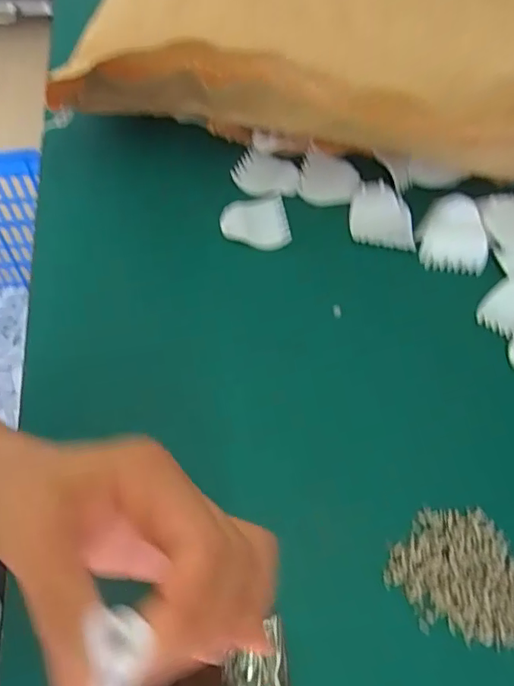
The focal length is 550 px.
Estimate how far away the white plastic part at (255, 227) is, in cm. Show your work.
Edge pixels: (219, 224), (289, 224)
Physical size ≈ 5.0 cm
Size in pixels = 289 - 219 = 70 px
Depth = focal length * physical size / size in pixels = 550 * 5.0 / 70 = 39.3 cm
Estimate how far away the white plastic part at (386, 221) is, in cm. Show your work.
Edge pixels: (382, 181), (382, 247)
Physical size ≈ 4.8 cm
Size in pixels = 247 - 181 = 66 px
Depth = focal length * physical size / size in pixels = 550 * 4.8 / 66 = 40.0 cm
